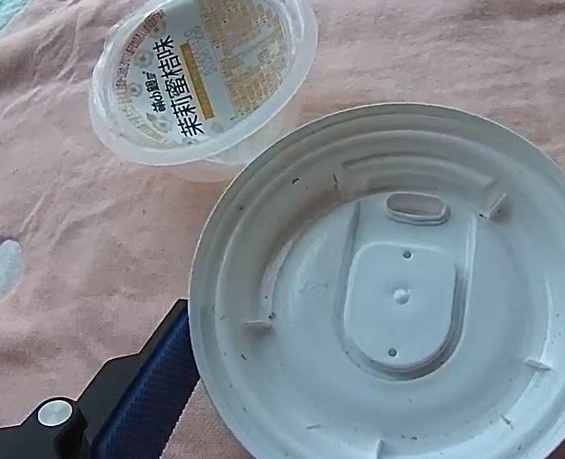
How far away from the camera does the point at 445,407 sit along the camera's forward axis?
101mm

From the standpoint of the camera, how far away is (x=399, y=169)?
12.1 centimetres

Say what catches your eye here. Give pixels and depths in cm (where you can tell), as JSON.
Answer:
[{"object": "round white lid", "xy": [403, 319], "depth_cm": 11.2}, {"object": "small clear plastic cup", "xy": [206, 78]}]

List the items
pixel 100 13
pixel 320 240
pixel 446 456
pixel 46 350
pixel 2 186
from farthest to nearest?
pixel 100 13 > pixel 2 186 > pixel 46 350 > pixel 320 240 > pixel 446 456

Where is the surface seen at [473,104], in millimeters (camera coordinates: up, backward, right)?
(37, -143, 57)

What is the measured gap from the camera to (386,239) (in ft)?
0.395

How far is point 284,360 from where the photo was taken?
0.114 metres

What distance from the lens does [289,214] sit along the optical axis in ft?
0.412

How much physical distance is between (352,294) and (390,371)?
0.020 meters

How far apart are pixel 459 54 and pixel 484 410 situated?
0.112m

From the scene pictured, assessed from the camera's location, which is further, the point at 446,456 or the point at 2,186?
the point at 2,186

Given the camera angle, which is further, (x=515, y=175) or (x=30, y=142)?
(x=30, y=142)

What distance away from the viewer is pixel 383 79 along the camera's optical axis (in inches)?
6.09

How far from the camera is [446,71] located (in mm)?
150

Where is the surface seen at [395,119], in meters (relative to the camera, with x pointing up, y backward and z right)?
(0.027, -0.119, 0.027)

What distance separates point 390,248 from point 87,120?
125 mm

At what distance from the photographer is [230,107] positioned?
0.470ft
